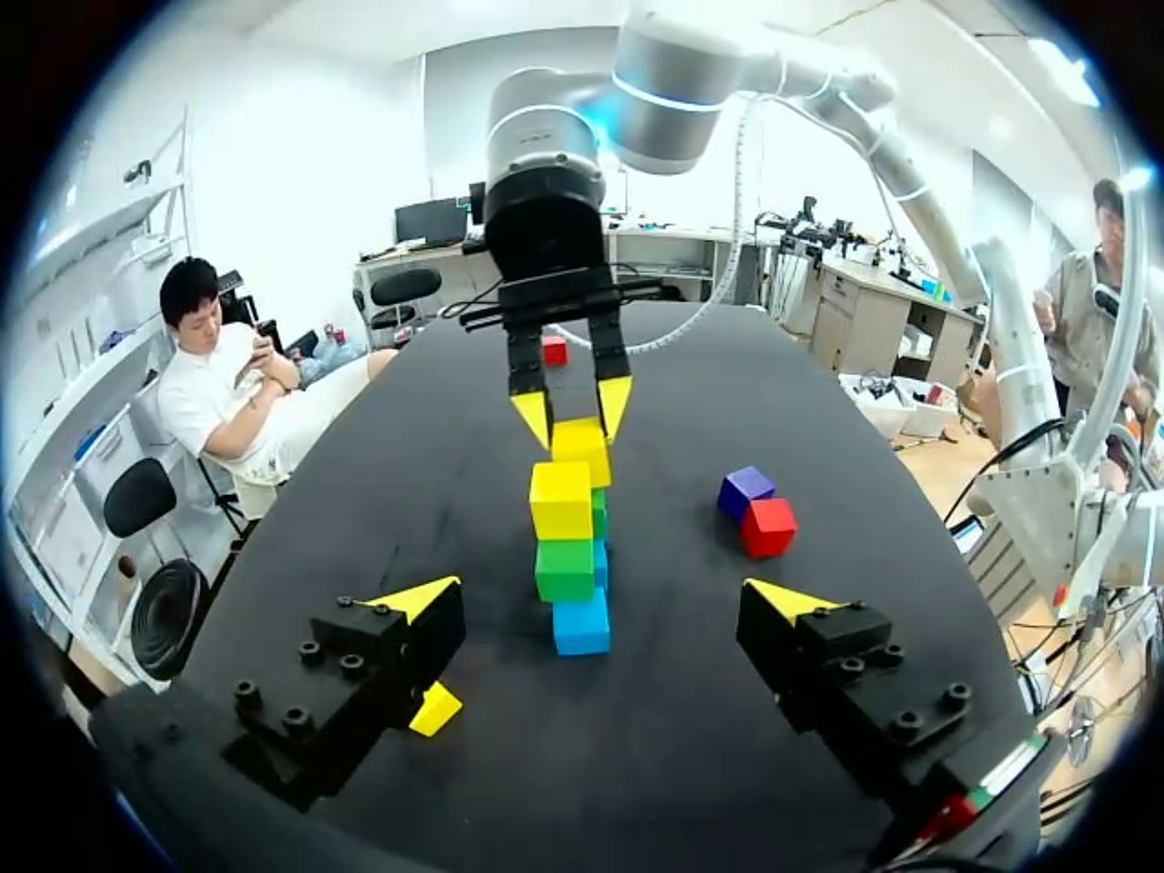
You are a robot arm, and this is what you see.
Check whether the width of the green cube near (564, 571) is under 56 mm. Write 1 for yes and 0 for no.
1

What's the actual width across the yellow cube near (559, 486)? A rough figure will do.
approximately 30 mm

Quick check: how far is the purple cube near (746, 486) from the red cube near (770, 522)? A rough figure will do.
approximately 38 mm

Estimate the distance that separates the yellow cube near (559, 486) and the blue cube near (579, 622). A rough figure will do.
approximately 76 mm

